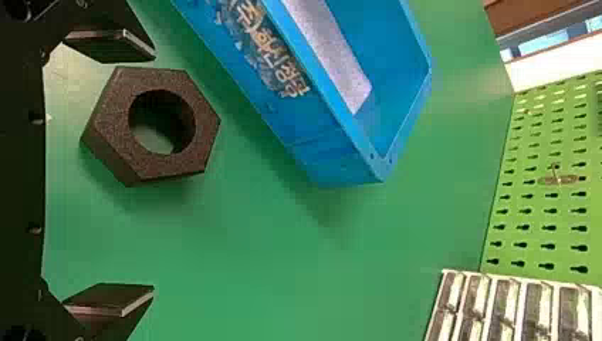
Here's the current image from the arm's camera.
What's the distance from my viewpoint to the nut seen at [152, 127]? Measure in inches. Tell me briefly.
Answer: Looks like 10.5 inches.
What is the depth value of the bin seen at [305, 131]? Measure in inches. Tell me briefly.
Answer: Close to 13.0 inches.
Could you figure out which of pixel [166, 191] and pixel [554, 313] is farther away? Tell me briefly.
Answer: The more distant is pixel [554, 313].
